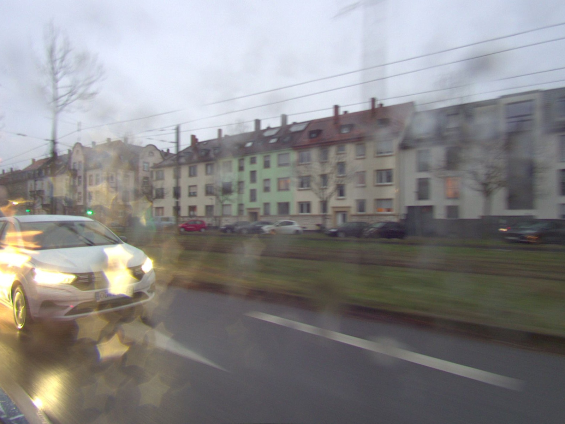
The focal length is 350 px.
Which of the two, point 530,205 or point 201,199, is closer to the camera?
point 530,205

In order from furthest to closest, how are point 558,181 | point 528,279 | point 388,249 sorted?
point 558,181 > point 388,249 > point 528,279

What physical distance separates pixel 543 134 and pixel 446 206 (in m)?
9.61

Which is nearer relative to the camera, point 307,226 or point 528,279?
point 528,279

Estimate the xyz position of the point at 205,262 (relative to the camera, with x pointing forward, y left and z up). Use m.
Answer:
(9.36, 2.06, -1.31)

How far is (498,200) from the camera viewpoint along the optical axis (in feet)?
108

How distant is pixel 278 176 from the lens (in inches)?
1821

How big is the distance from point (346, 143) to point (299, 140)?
7.15m

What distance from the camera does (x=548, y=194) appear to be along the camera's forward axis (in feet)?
101

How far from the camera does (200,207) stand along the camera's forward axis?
54.3 metres

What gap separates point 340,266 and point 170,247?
29.3ft

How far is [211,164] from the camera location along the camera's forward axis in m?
53.5

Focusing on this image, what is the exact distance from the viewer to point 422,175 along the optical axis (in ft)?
120

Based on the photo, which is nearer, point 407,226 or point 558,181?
point 558,181

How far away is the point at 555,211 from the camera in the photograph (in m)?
30.6

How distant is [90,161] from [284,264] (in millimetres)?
77521

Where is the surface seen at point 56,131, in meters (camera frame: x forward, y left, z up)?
(13.63, 9.01, 3.11)

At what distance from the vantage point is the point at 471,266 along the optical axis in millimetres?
9390

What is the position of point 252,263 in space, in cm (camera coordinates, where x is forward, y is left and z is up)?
(926, 80, -132)

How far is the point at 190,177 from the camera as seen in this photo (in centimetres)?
5575

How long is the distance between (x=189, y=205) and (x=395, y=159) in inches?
1274

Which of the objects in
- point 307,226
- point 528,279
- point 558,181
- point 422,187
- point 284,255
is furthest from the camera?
point 307,226

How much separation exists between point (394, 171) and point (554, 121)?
1357cm
